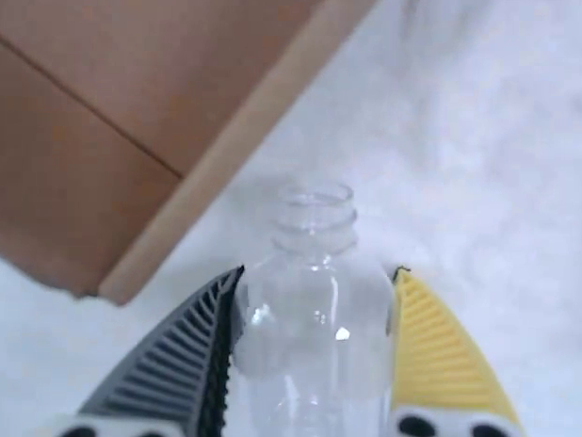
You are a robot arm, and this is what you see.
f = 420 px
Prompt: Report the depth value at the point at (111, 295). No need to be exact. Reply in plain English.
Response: Estimated at 6 cm.

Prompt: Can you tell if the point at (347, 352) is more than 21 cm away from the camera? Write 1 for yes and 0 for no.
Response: 0

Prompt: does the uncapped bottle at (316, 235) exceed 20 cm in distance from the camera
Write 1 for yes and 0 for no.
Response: 0

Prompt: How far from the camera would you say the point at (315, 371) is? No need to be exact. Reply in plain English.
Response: 10 cm, roughly.

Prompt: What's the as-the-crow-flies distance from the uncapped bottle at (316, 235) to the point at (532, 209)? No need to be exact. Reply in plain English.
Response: Roughly 6 cm in a straight line.

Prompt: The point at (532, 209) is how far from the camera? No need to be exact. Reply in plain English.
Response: It's about 11 cm away.

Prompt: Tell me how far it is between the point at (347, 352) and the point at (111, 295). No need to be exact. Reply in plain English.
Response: It's about 6 cm.

